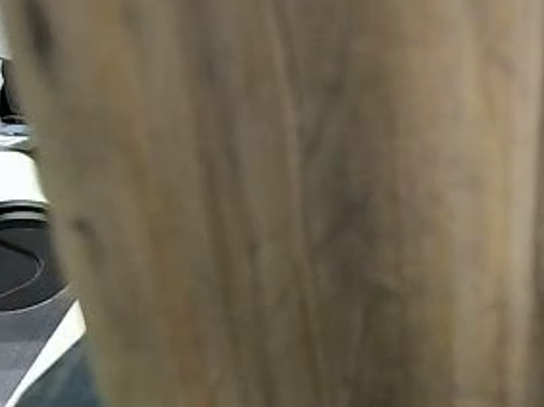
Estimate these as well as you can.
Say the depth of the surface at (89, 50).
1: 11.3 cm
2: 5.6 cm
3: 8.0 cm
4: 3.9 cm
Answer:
2
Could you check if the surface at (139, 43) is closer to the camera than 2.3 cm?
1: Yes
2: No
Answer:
2
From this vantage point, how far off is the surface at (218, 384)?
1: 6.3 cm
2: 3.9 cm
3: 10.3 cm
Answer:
1
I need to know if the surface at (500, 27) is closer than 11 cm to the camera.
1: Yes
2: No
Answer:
1
